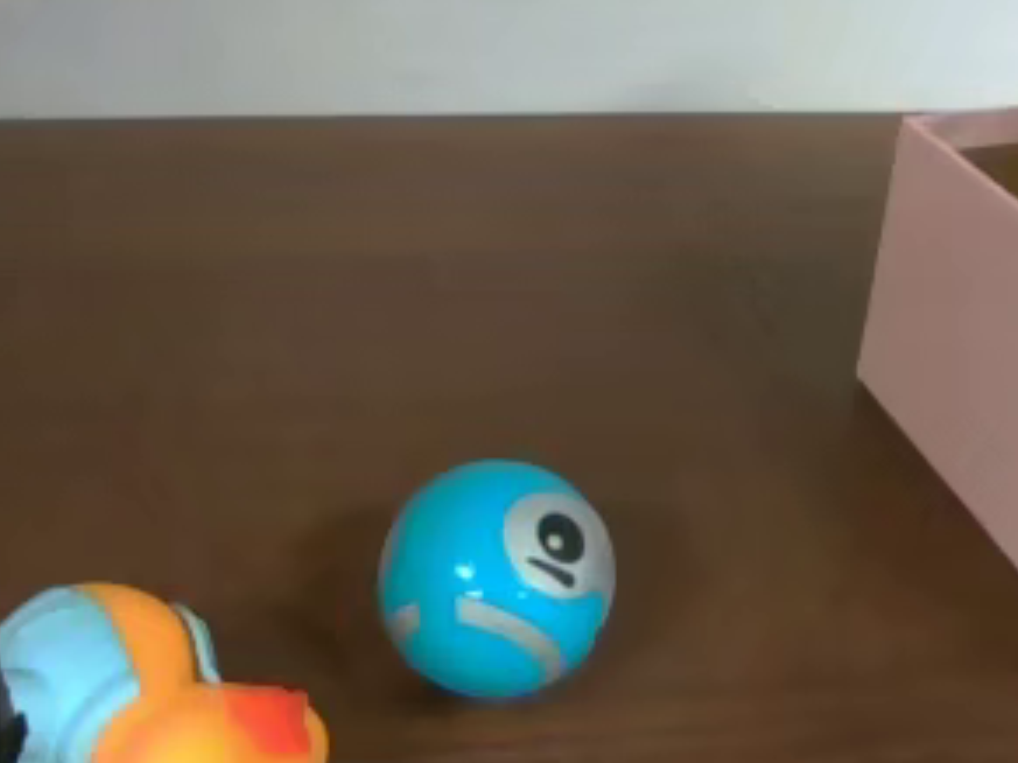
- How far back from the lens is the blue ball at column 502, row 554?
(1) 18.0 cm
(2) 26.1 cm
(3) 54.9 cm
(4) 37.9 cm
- 2
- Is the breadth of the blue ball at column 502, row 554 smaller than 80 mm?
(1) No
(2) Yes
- 2
